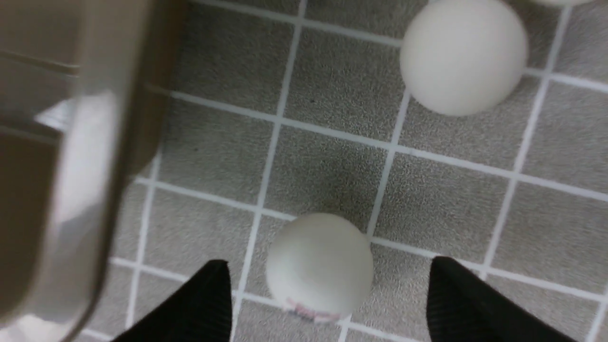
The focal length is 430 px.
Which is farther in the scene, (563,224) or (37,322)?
(563,224)

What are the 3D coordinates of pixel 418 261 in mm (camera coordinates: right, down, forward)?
(44, 34, 180)

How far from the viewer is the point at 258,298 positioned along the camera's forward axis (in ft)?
0.623

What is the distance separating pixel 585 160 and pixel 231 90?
142 mm

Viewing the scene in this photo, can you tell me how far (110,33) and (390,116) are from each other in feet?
0.369

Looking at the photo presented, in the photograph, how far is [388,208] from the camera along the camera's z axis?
0.178m

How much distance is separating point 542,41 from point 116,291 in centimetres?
20.6

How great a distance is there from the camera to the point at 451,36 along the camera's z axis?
0.133 metres

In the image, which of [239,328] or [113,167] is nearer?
[113,167]

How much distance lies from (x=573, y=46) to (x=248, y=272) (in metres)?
0.158

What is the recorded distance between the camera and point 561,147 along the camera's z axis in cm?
16.8

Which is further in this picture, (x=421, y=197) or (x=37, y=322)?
(x=421, y=197)

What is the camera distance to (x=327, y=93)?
173mm

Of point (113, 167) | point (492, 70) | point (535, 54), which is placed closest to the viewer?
point (113, 167)

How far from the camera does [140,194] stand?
0.187 metres

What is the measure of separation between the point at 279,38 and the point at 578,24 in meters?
0.113

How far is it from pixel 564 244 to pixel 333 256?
0.097m

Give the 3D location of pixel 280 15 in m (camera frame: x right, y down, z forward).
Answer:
(-0.013, -0.065, 0.171)

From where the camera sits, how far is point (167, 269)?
0.192m

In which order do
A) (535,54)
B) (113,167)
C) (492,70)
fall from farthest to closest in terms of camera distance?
(535,54)
(492,70)
(113,167)

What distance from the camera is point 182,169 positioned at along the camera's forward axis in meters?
0.184

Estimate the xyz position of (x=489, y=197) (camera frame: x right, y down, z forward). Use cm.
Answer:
(7.1, 0.7, 17.3)

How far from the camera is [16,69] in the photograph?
183 millimetres
